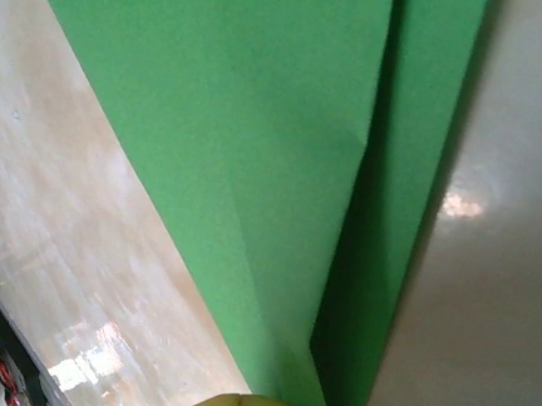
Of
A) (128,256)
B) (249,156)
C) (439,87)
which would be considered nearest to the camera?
(439,87)

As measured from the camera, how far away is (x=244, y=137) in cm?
7.4

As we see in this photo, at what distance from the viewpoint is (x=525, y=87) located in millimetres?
46

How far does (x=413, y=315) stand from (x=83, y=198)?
10.6 cm

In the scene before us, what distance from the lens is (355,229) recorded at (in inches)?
2.63

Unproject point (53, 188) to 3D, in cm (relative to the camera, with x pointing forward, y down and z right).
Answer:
(15.7, -0.5, -7.1)

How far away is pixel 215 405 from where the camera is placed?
3.22 inches

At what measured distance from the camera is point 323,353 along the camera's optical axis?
80 mm

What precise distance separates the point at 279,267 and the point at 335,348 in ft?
0.05

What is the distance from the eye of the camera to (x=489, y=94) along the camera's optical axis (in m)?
0.05

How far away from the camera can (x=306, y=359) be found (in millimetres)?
80

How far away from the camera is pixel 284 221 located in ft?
0.24

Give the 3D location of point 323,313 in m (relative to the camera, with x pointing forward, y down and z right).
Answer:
(0.078, 0.018, 0.008)

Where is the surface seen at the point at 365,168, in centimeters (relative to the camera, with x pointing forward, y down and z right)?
(6.2, -0.4, 1.2)

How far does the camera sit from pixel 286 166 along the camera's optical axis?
7.0 centimetres

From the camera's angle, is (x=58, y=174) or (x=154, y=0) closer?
(x=154, y=0)

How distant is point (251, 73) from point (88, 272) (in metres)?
0.11

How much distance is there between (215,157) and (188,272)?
0.111 ft

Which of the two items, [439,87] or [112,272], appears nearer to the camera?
[439,87]

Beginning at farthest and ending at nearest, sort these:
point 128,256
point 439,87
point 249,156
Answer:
1. point 128,256
2. point 249,156
3. point 439,87

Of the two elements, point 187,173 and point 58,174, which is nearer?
point 187,173

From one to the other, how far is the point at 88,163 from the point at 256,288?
6.8cm

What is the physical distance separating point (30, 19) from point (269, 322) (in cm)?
10.0
